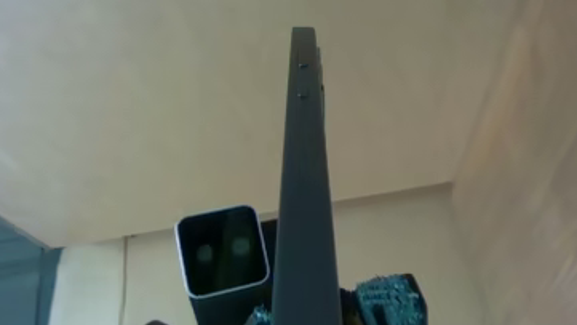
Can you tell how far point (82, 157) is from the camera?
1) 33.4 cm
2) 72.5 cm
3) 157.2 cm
2)
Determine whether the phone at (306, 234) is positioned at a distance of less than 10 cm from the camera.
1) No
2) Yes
2)
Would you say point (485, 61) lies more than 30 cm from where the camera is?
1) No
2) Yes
2)
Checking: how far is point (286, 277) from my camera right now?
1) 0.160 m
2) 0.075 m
2)
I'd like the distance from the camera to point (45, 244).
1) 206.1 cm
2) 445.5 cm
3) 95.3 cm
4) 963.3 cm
3)
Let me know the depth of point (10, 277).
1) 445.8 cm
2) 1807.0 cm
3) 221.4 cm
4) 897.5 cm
3)
